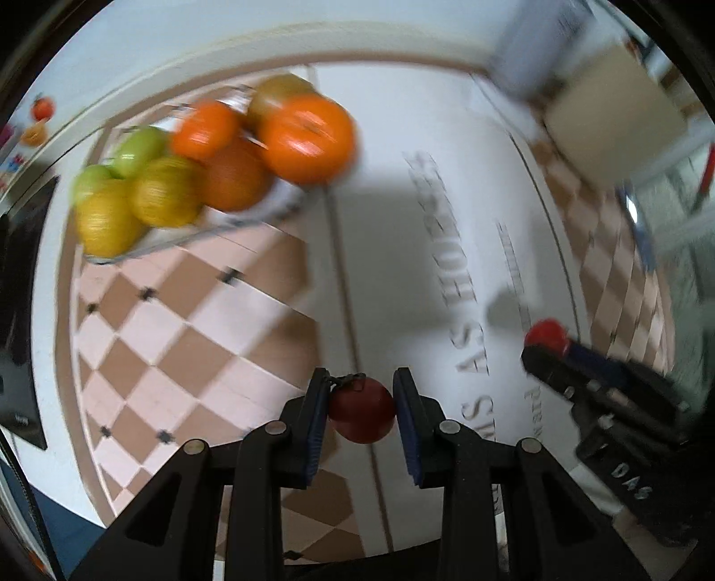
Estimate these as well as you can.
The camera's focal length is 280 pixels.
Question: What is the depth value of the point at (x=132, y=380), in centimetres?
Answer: about 17.7 cm

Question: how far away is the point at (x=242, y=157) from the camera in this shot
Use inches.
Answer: about 6.6 in

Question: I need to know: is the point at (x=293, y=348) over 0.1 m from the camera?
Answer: yes

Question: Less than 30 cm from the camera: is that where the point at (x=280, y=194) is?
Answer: yes

